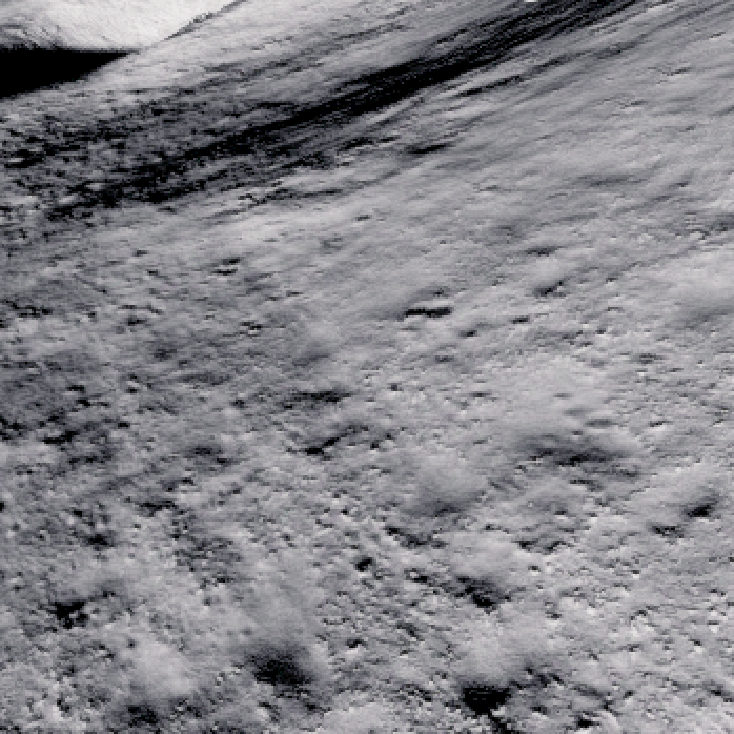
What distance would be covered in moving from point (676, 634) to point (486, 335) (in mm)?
4721

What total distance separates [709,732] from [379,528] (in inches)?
147

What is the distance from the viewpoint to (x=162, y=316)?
49.8 feet

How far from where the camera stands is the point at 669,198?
1075 centimetres

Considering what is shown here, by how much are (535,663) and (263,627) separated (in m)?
3.08

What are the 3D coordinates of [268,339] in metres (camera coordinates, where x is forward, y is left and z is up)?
(12.76, 1.93, 0.59)

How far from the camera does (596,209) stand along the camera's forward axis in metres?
11.4

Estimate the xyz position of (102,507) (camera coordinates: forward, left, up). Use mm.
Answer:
(10900, 4314, -2208)

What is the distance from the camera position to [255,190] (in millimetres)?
19721

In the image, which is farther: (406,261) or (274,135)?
(274,135)

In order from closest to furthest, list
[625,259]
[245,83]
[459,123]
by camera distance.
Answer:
[625,259], [459,123], [245,83]

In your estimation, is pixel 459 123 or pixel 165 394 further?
pixel 459 123

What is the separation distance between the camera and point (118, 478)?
11305 mm

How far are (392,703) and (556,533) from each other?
2.40 metres

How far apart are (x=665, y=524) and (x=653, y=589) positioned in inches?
27.5

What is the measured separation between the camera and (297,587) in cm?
846

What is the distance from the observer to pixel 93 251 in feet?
68.0

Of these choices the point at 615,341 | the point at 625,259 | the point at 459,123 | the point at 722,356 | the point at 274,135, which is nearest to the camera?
the point at 722,356

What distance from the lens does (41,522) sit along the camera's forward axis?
438 inches

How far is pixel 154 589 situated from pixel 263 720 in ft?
8.54

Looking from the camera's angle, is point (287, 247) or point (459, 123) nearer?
point (287, 247)

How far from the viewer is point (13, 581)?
1029 cm

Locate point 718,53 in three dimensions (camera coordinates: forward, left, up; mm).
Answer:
(13134, -6811, 6192)
